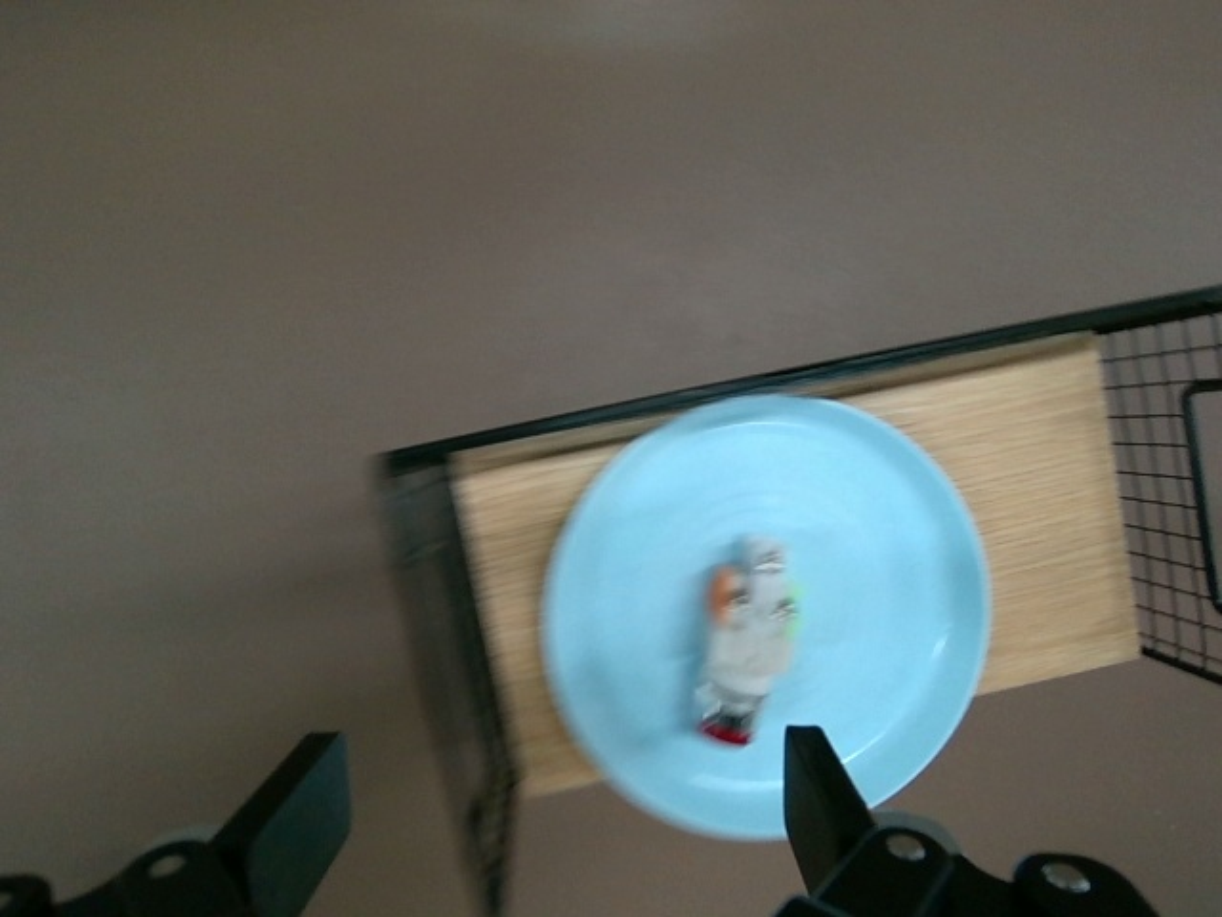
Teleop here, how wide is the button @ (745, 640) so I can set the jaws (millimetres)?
39 millimetres

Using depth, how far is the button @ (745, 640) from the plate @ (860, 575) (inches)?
2.3 inches

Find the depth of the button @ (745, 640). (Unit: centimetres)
31.9 centimetres

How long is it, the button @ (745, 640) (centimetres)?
9.1 centimetres

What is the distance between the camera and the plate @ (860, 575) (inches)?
12.6 inches

